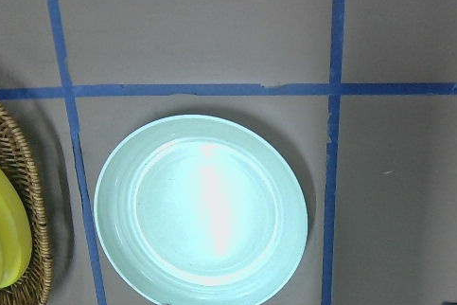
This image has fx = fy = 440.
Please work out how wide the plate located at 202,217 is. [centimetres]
About 19.6 centimetres.
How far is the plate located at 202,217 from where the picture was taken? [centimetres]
Approximately 42.1 centimetres.
